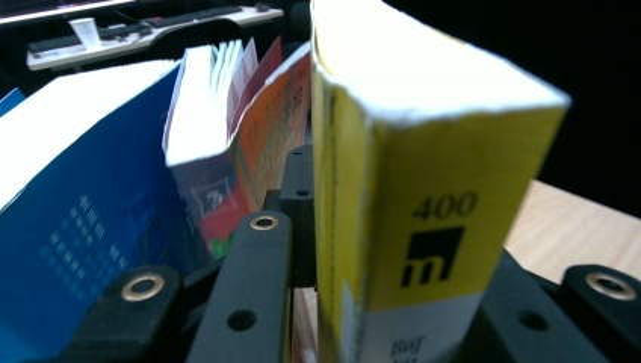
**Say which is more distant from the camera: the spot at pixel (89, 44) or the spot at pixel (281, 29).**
the spot at pixel (281, 29)

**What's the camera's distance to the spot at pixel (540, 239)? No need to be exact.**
roughly 37 cm

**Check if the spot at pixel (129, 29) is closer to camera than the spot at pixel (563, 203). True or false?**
false

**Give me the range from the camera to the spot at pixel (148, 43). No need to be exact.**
roughly 125 cm

